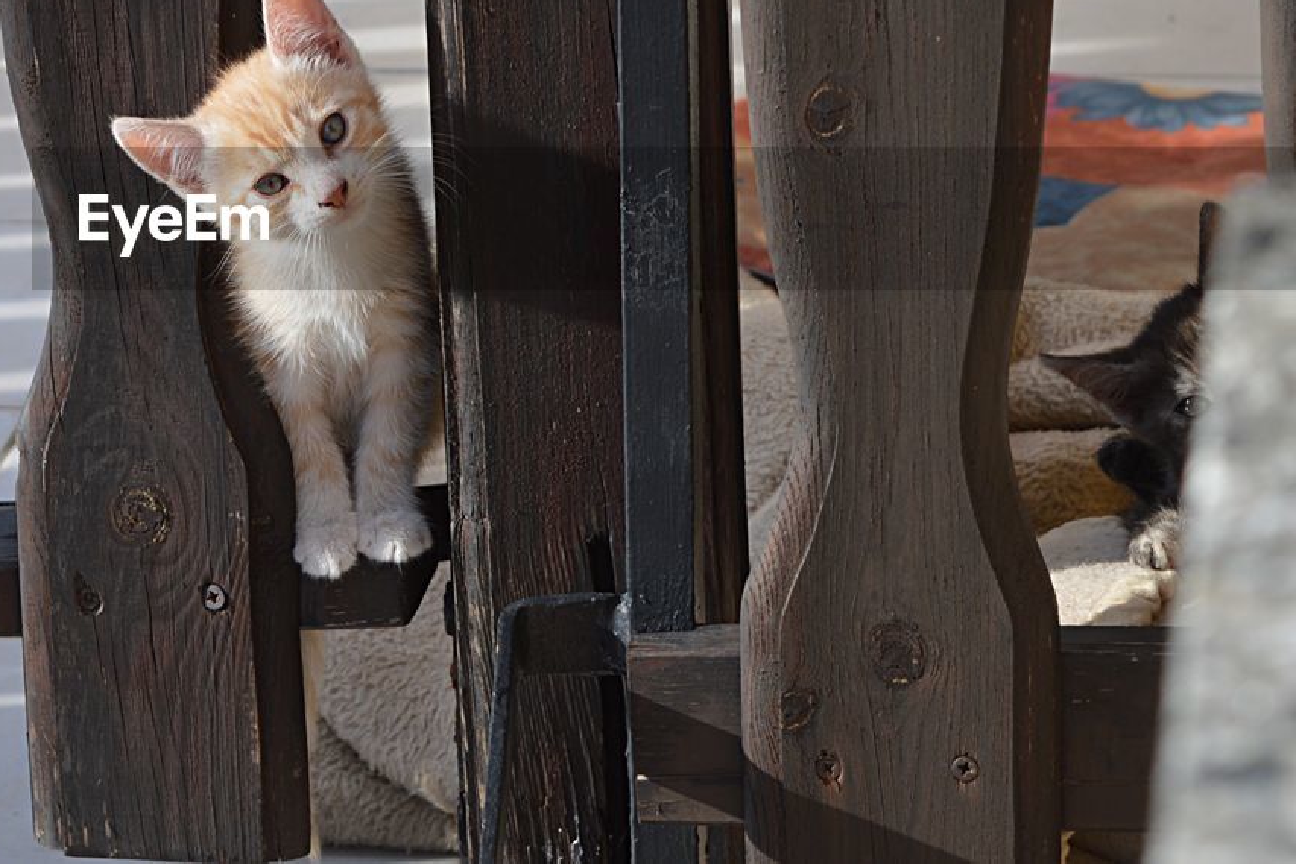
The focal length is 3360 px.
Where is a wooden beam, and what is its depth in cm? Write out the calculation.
Pixel: (717, 767)
Opposite edges: (635, 726), (1155, 720)
Size in the image = √((1155 - 635)² + (726 - 720)²) = 520 px
Actual size ≈ 19.0 cm
Depth = focal length · actual size / size in the image = 3360 · 19.0 / 520 = 122.8 cm
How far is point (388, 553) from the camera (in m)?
1.313
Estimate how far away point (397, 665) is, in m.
1.670
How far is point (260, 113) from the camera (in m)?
1.335
